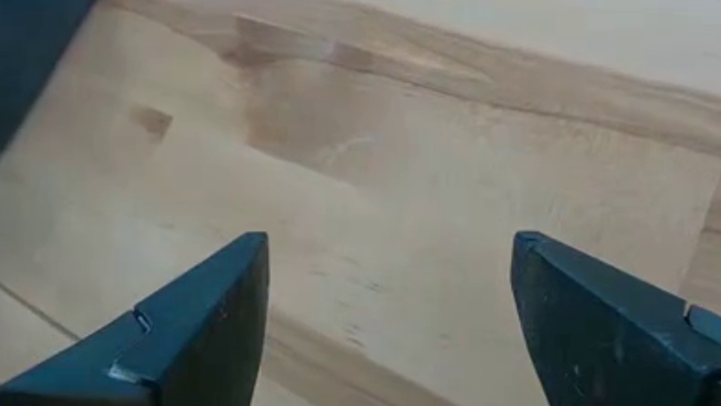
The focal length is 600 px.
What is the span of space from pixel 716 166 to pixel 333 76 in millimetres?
114

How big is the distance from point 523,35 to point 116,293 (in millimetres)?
162

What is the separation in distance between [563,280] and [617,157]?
84 millimetres

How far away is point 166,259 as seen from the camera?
0.679ft

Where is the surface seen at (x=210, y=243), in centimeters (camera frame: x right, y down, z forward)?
(-5.1, 1.3, 20.2)

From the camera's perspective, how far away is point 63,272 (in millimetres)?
223

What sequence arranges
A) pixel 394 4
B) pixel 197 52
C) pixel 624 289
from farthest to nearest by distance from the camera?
pixel 197 52 > pixel 394 4 > pixel 624 289

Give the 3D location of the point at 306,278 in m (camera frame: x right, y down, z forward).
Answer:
(-0.017, 0.023, 0.186)

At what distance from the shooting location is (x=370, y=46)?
0.643 ft

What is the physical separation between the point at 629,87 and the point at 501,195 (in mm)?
46

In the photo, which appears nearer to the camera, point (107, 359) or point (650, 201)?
point (107, 359)

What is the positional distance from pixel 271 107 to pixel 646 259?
125 millimetres

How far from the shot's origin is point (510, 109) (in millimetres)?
174

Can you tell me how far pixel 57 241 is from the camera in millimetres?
227

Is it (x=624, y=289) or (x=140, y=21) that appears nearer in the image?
(x=624, y=289)

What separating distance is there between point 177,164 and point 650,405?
179 mm

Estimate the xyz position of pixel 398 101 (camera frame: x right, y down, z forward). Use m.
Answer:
(0.012, -0.032, 0.188)

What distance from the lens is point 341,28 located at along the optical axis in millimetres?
202

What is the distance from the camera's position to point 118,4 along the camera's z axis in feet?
0.81

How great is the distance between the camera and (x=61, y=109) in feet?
0.80

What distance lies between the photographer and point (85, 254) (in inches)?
8.68

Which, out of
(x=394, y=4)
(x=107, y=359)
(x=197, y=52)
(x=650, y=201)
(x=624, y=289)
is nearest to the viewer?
(x=107, y=359)

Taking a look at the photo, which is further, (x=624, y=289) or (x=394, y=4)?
(x=394, y=4)
